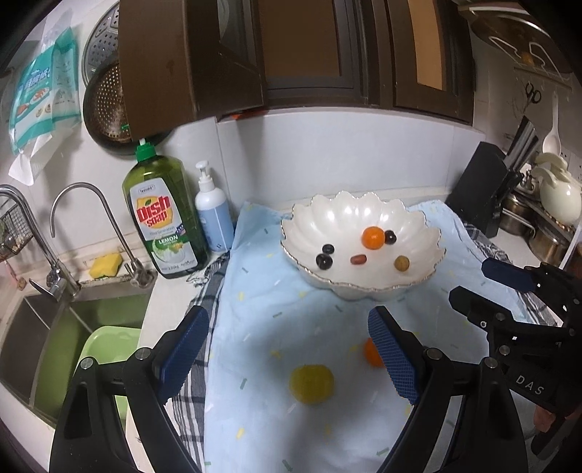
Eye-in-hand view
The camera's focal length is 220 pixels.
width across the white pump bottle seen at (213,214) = 2.3 inches.
